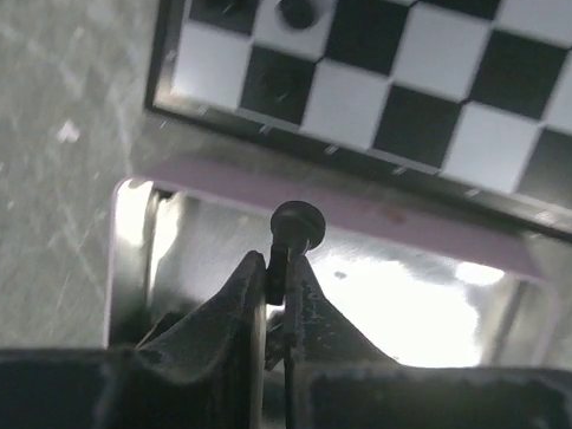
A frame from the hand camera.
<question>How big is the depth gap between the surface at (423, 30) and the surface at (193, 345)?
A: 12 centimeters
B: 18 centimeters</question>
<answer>A</answer>
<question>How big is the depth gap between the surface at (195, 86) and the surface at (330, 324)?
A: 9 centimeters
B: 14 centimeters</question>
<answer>B</answer>
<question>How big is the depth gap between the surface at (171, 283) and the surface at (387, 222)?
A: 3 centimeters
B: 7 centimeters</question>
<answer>B</answer>
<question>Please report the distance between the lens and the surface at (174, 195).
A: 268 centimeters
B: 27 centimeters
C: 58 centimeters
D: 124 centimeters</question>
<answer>B</answer>
